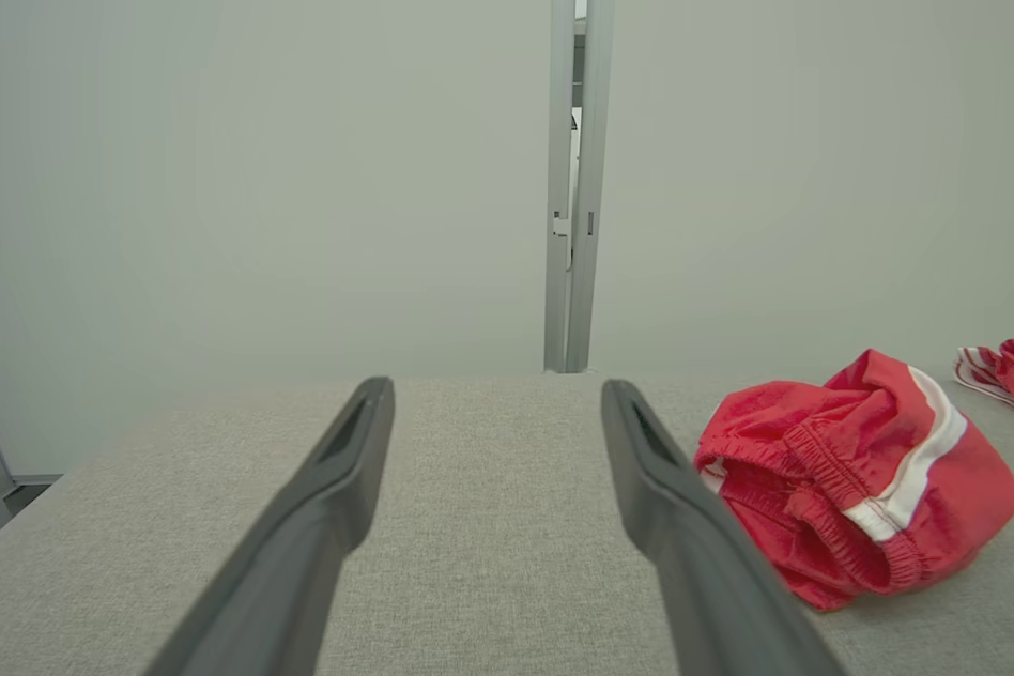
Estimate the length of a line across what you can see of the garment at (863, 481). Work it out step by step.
True size ≈ 14.1 cm
Edges: (785, 381), (939, 579)
Size in the image = √((939 − 785)² + (579 − 381)²) = 251 px
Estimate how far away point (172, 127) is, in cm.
73.2
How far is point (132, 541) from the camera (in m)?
0.34
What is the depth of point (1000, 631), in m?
0.25
